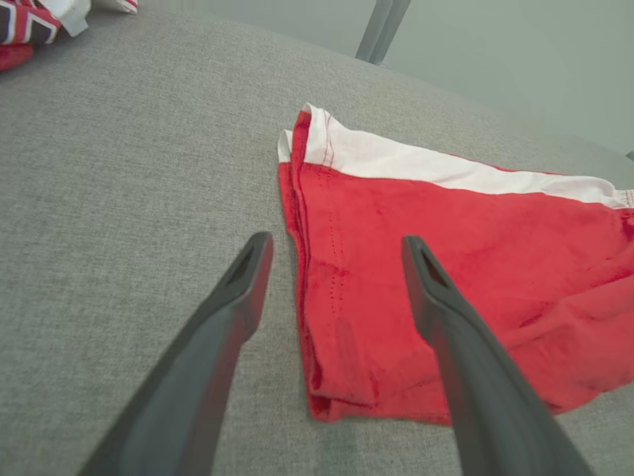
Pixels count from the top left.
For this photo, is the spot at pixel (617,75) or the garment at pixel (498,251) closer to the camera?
the garment at pixel (498,251)
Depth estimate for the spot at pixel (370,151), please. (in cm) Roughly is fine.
20 centimeters
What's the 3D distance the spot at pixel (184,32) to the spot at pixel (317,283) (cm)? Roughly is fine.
23 centimeters
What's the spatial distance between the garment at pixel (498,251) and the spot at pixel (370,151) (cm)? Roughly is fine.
10 centimeters
